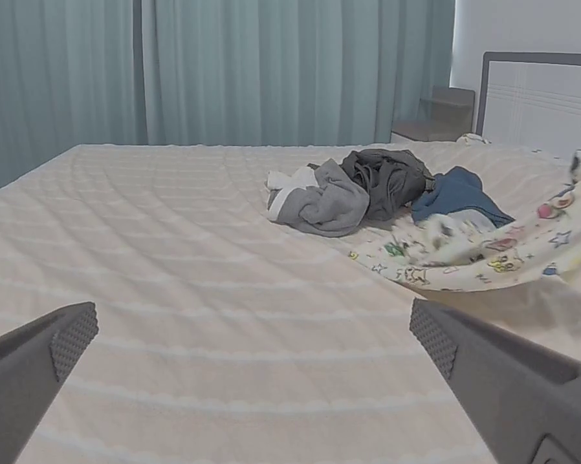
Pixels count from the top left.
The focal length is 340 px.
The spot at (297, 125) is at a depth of 169.0 cm.
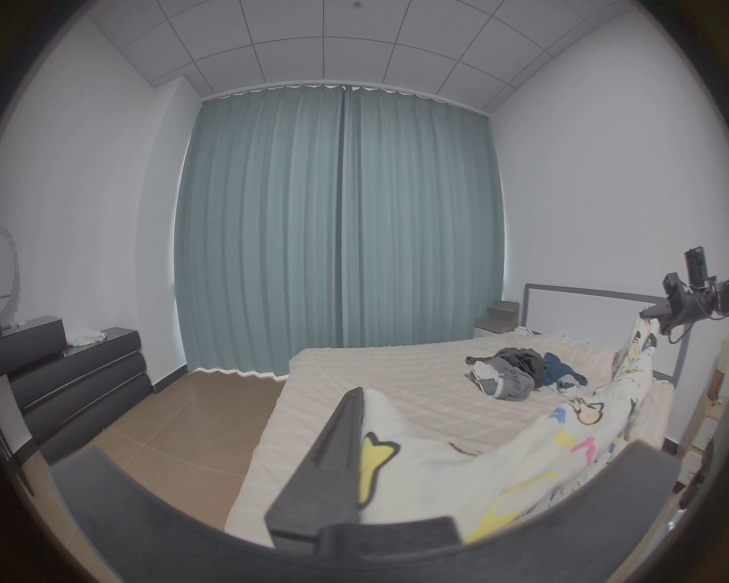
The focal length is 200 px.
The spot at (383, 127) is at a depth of 152.9 cm.
